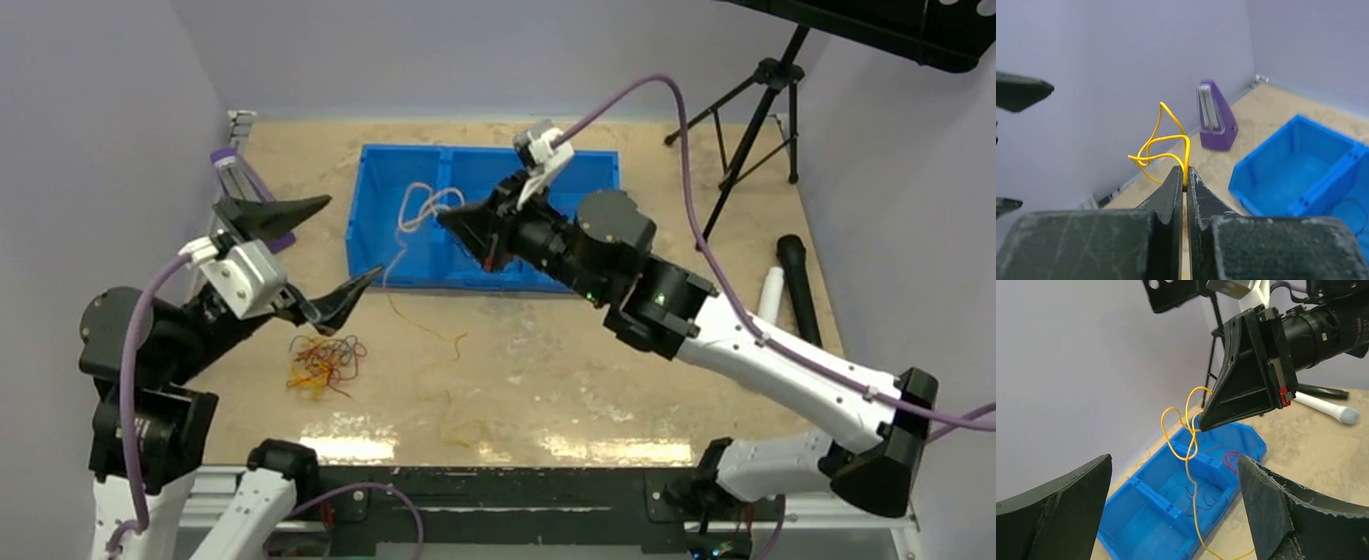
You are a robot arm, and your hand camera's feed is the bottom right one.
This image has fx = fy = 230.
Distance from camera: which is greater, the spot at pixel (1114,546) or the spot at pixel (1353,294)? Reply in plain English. It would be the spot at pixel (1114,546).
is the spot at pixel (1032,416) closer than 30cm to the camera no
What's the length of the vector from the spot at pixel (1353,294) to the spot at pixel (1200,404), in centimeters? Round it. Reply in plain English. ~79cm
